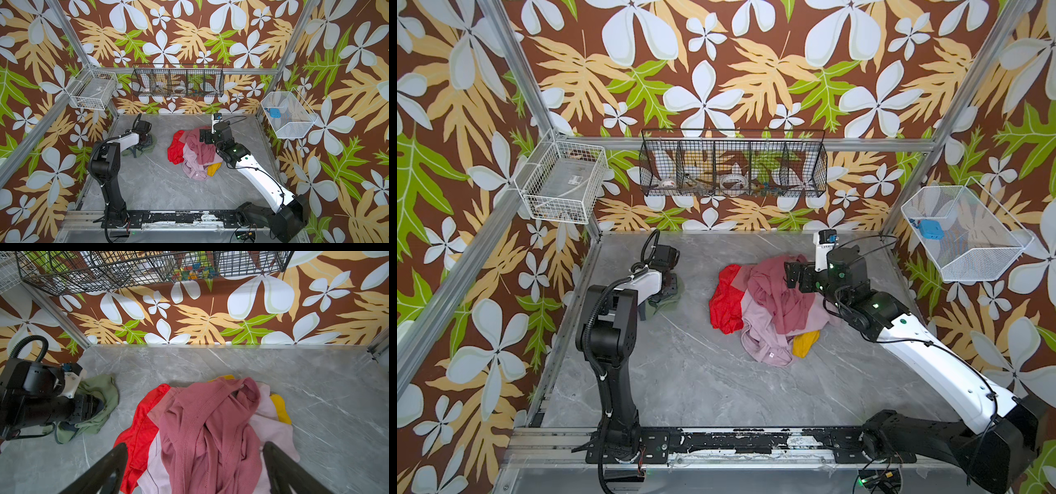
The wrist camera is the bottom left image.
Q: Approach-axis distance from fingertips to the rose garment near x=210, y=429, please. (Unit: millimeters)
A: 110 mm in the pointing direction.
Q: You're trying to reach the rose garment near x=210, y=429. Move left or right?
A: For the rose garment near x=210, y=429, it's right.
